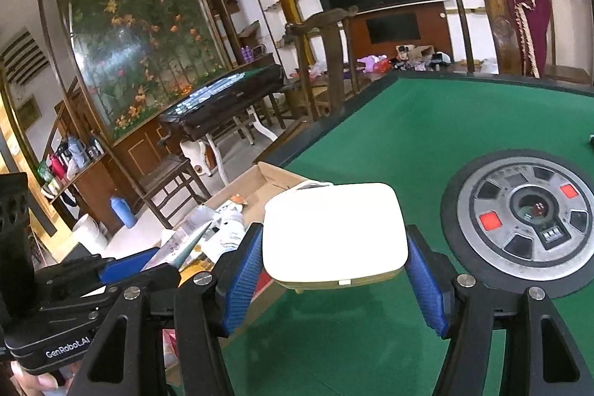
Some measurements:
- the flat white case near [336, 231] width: 6 centimeters
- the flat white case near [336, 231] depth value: 11 centimeters
